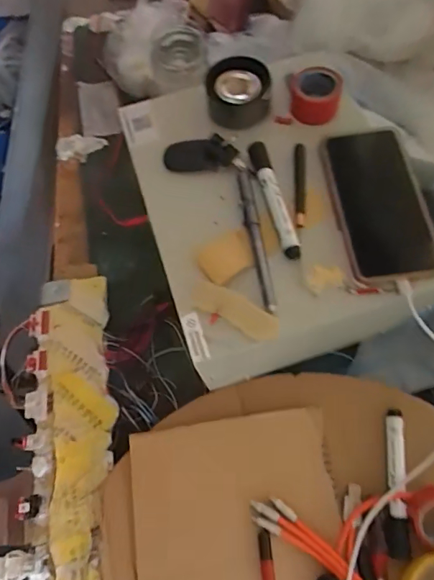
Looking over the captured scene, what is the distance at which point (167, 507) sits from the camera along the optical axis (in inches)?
17.24

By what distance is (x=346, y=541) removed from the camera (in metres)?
0.42

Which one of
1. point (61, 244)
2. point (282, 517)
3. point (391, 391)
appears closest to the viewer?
point (282, 517)

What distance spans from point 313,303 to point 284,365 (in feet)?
0.40

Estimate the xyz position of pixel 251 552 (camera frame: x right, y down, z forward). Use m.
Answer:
(0.032, 0.243, 0.419)

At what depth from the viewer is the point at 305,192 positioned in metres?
0.44

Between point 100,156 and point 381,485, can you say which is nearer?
point 381,485

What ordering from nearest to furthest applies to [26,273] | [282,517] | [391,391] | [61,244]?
[282,517]
[391,391]
[61,244]
[26,273]

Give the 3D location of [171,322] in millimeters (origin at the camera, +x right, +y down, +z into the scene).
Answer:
(-54, 39, 535)

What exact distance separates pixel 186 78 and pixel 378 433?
467 millimetres

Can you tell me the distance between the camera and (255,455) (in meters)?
0.45

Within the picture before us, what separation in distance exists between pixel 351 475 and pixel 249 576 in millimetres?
134

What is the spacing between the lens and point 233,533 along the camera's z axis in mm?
427

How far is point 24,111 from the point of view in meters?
1.57

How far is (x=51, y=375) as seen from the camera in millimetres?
513

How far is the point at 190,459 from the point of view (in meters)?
0.45

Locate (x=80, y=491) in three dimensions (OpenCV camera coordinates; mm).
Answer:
(-136, 201, 450)

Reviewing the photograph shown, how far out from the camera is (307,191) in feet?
1.46

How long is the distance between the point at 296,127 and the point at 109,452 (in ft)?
1.31

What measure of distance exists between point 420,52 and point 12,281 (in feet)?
3.68

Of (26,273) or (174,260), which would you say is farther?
(26,273)

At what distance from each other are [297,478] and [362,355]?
150 mm
